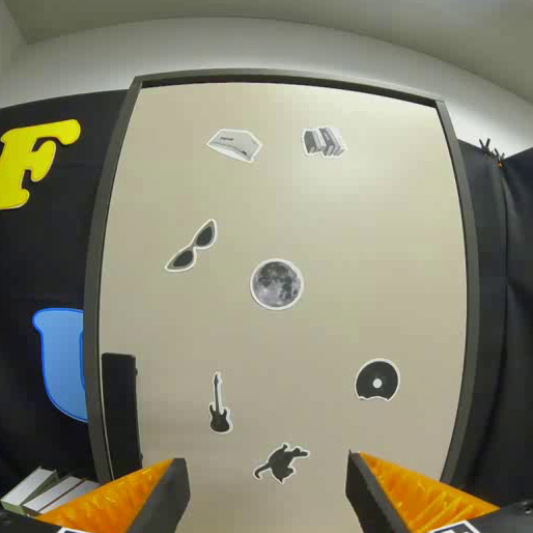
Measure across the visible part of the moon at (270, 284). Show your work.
Physical size ~ 4.6 cm
Endpoints: (250, 284), (303, 284)
Size in pixels = 303 - 250 = 53 px
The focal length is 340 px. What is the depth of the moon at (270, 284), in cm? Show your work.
Depth = focal length * physical size / size in pixels = 340 * 4.6 / 53 = 29.5 cm
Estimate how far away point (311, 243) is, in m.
0.298
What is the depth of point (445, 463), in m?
0.304
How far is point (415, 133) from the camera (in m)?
0.308
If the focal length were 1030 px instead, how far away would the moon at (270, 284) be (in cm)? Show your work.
Depth = focal length * physical size / size in pixels = 1030 * 4.6 / 53 = 89.4 cm
